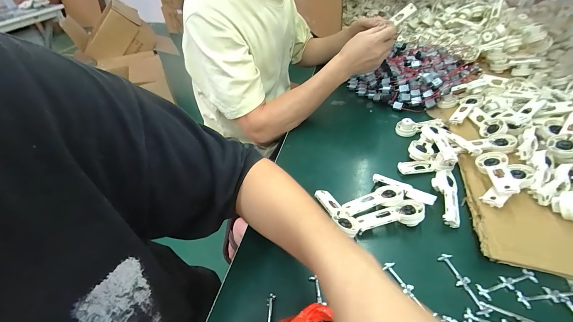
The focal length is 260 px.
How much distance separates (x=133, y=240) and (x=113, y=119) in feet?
0.360

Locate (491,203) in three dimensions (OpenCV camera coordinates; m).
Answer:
(0.284, 0.058, 0.358)

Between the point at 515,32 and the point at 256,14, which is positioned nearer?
the point at 256,14

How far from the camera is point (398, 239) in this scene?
356mm

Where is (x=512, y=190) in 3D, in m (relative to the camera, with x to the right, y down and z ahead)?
(0.301, 0.039, 0.344)

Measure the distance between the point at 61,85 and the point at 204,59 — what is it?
1.237 feet

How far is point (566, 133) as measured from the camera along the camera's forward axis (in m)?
0.408

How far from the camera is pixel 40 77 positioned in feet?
0.557

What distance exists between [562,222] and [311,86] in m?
0.440

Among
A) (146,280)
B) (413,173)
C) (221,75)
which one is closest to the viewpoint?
(146,280)

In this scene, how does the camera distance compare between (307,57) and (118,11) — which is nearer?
(307,57)

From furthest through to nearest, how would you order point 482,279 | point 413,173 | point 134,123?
point 413,173 > point 482,279 > point 134,123

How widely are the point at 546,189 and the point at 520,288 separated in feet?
0.518

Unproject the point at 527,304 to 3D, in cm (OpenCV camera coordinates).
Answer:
(26.5, 15.8, 28.4)

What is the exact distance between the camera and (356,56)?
53.5 cm

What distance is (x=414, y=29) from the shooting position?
891mm

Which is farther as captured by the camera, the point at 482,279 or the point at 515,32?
the point at 515,32

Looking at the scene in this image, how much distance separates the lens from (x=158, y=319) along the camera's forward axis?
0.276m

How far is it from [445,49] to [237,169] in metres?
0.624

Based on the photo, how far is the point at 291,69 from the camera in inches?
35.14

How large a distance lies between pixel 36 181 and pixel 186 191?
11.5 centimetres

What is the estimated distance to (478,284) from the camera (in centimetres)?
30.1

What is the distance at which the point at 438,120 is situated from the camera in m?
0.536
